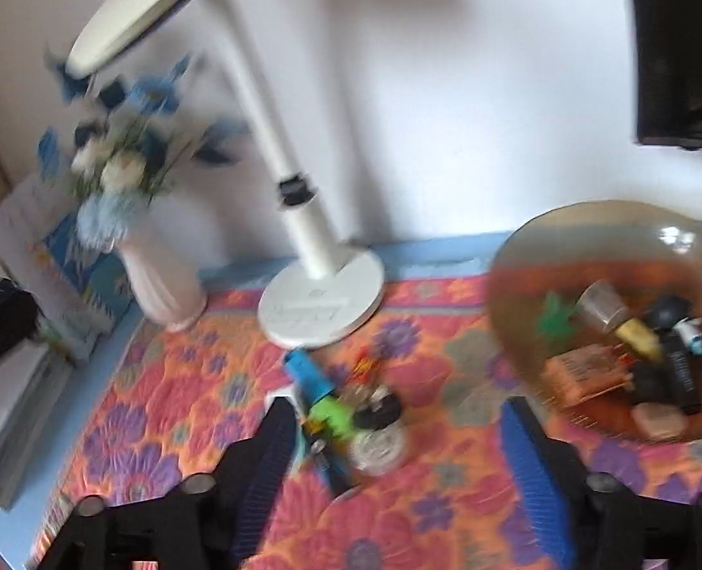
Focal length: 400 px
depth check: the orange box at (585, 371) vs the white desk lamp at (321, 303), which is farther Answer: the white desk lamp
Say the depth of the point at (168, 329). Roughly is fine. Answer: 21 inches
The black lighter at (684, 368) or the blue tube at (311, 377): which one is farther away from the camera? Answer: the blue tube
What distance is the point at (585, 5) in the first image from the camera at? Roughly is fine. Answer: 11 inches
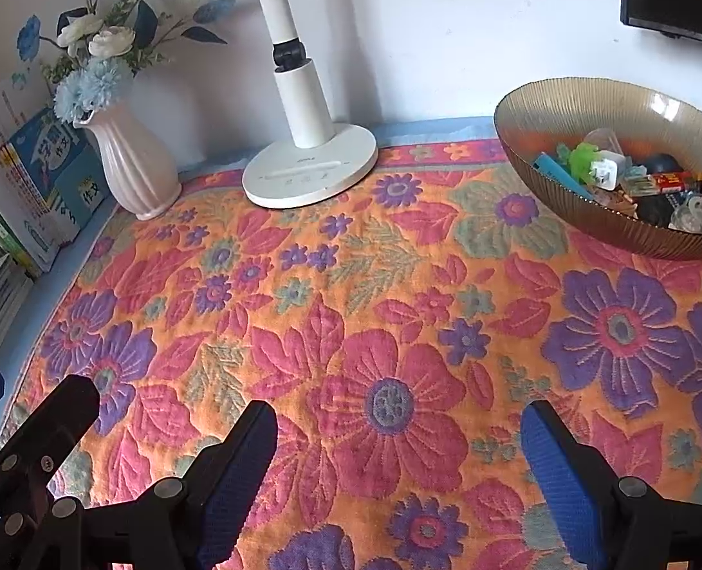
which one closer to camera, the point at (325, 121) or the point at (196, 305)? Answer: the point at (196, 305)
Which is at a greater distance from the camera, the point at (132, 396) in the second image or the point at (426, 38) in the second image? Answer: the point at (426, 38) in the second image
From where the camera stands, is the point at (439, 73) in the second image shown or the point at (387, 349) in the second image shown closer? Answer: the point at (387, 349) in the second image shown
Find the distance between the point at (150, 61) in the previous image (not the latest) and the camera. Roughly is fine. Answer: 16 inches
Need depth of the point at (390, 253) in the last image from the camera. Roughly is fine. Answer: 12 inches
